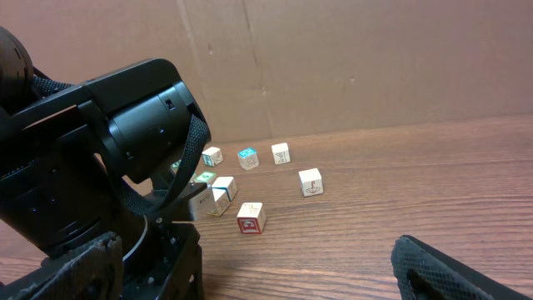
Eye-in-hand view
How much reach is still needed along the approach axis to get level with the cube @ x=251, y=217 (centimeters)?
roughly 21.7 centimeters

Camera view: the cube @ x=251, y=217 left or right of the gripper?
left

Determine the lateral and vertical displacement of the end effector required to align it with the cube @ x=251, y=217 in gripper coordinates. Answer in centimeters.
1.9 centimeters to the left, 16.0 centimeters down

